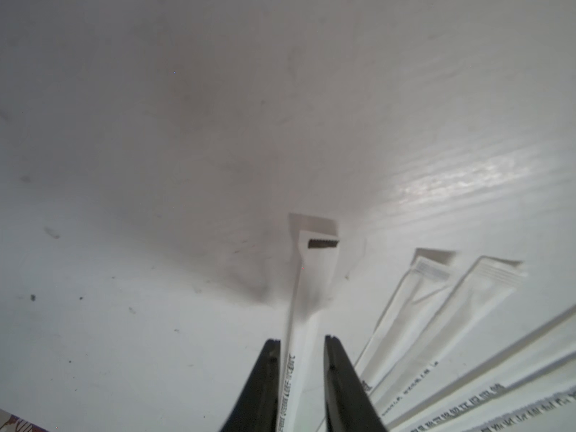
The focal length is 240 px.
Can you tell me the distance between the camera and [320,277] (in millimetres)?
95

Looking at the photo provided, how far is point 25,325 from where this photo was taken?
15.6cm

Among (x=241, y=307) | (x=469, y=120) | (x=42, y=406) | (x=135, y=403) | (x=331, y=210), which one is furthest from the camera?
(x=42, y=406)

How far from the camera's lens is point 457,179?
65mm

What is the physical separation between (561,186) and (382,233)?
0.05 meters

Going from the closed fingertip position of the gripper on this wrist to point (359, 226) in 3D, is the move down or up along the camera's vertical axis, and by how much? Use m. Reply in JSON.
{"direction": "up", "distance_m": 0.045}

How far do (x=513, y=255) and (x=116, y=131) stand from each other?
0.13m

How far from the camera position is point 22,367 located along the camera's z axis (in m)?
0.20

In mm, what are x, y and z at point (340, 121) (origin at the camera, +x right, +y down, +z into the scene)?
(14, -23, 62)

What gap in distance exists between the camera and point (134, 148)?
0.08 metres

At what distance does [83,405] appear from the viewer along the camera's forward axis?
22.6cm

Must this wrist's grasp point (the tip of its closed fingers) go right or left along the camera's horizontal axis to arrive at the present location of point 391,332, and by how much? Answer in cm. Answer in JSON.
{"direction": "right", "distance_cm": 4.1}

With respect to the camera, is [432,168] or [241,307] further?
[241,307]

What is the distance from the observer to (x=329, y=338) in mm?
93

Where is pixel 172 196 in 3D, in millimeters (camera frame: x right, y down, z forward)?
(-39, -6, 85)

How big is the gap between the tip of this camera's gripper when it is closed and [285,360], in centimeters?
4.3

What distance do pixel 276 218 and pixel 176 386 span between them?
15.9 centimetres

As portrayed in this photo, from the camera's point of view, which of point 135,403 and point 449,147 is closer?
point 449,147

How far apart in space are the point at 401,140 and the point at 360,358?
0.11m

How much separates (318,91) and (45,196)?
10.5 cm

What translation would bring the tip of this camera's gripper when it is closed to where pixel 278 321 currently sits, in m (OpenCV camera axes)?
(-0.010, -0.002, 0.020)

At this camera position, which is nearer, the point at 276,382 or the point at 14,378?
the point at 276,382

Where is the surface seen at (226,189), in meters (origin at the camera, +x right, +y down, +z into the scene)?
(-0.020, -0.008, 0.080)

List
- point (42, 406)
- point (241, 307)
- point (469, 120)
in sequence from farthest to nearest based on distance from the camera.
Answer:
point (42, 406), point (241, 307), point (469, 120)

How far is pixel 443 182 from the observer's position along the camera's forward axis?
0.219ft

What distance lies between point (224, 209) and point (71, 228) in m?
0.07

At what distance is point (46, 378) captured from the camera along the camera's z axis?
20.1 centimetres
